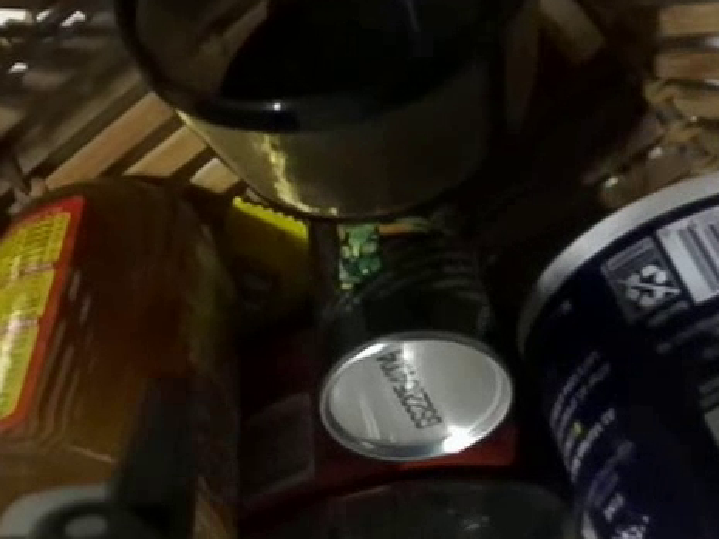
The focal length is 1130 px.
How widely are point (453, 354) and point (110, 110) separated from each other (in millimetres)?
131

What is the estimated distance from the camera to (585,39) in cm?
29.4

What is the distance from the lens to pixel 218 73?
0.943 feet

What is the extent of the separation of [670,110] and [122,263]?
0.487ft

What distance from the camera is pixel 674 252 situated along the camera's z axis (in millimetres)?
248

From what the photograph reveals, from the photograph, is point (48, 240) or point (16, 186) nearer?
point (48, 240)

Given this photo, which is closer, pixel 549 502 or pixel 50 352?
pixel 50 352

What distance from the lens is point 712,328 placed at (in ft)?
0.78

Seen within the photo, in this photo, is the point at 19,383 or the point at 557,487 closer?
the point at 19,383

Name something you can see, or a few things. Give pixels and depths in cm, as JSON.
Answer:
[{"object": "dark-rimmed cup", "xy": [330, 22], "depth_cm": 29.2}, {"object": "dark-blue can", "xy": [693, 405], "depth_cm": 23.3}]

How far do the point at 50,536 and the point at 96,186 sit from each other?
0.21 metres

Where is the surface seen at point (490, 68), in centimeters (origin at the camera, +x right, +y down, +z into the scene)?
(2.6, -4.0, 22.8)

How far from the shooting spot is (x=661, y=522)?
9.19 inches

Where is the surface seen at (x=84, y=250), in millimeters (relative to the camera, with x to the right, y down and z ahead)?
(-68, -5, 277)

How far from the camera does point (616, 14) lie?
11.28 inches

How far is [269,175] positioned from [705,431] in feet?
0.34

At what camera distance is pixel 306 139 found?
8.91 inches

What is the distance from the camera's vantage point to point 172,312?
27.2cm
